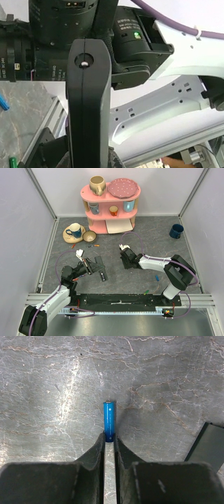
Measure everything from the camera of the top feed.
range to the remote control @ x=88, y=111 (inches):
3.2
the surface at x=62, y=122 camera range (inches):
31.7
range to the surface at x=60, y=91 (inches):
33.4
